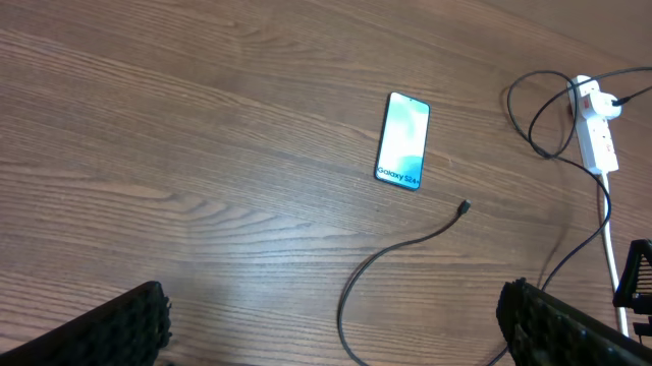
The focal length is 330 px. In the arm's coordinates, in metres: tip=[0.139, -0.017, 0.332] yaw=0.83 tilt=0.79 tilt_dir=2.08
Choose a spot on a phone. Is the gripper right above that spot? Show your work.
Phone: at (399, 163)
Going straight down, the gripper lands at: (241, 284)
Error right in the image ~ 0.225 m
Error up in the image ~ 0.182 m
Image right, in the arm's axes = (cos(yaw), sin(yaw)) = (cos(0.83), sin(0.83)) = (0.675, 0.738)
Image up, in the arm's axes = (-sin(yaw), cos(yaw)) = (-0.738, 0.675)
Move = error right * image right + error up * image up = 0.225 * (0.675, 0.738) + 0.182 * (-0.738, 0.675) = (0.018, 0.289) m
Target = tip + move = (0.139, -0.017) + (0.018, 0.289) = (0.157, 0.272) m
Length of the move = sqrt(0.018**2 + 0.289**2) = 0.290 m
Lined up (within 0.02 m)? 0.290 >= 0.02, so no
